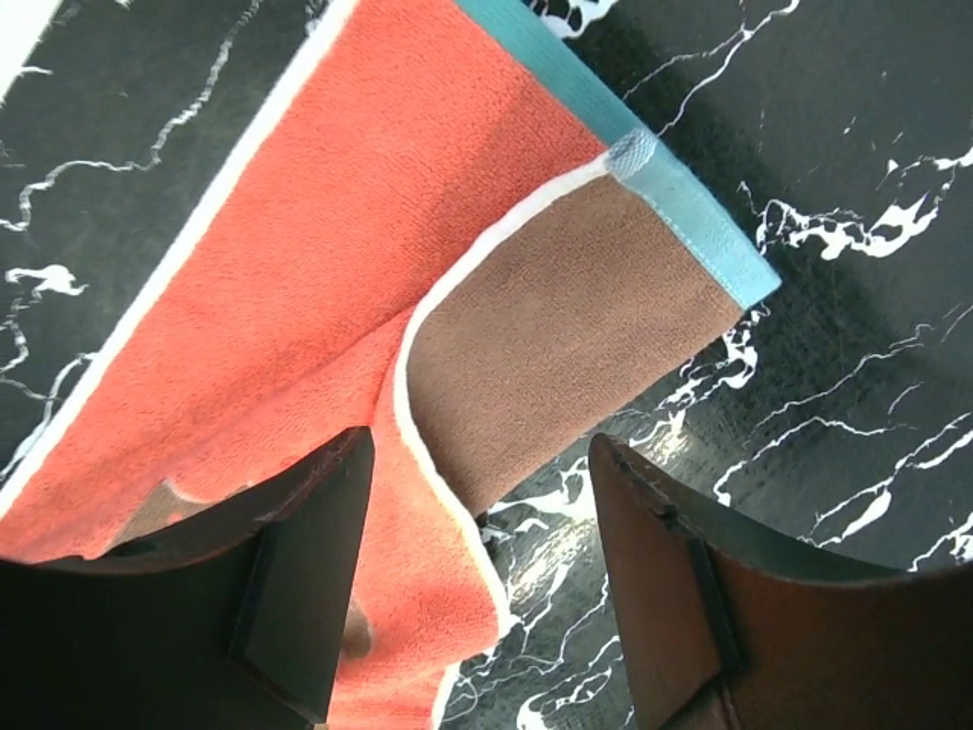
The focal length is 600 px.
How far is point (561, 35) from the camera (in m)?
0.18
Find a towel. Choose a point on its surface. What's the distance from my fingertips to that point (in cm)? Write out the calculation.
Where the fingertips would meet: pixel (481, 447), depth: about 14.9 cm
Towel: pixel (414, 148), depth: about 18.6 cm
Ahead = object depth - fingertip depth = 18.6 - 14.9 = 3.7 cm
Right of the fingertips: about -2.2 cm
Down from the fingertips: about -8.9 cm
Total distance = sqrt(ahead^2 + right^2 + down^2) = sqrt(3.7^2 + (-2.2)^2 + (-8.9)^2) = 9.9 cm
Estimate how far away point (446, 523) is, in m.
0.22
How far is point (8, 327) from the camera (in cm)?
20.1
